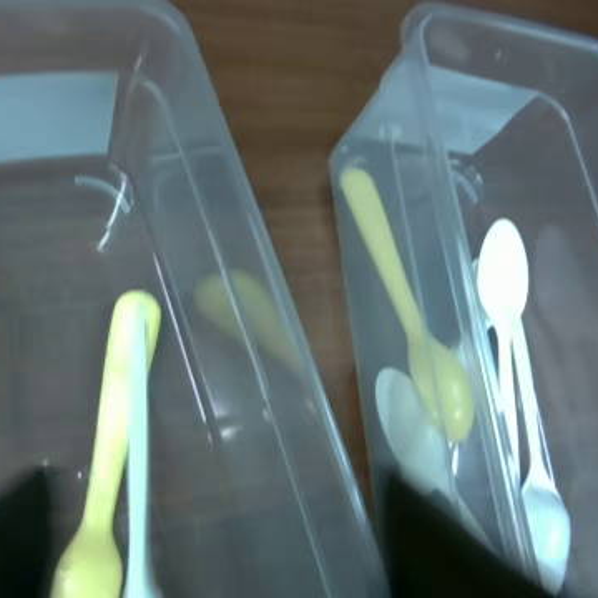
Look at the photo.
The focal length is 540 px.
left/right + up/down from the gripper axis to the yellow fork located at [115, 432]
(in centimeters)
left 4.5 and down 8.2
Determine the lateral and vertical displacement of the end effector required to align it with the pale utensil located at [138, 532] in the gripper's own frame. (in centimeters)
left 3.4 and down 11.7
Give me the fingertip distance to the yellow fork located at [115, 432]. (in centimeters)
14.7
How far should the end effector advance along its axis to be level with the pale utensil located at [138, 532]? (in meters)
0.091
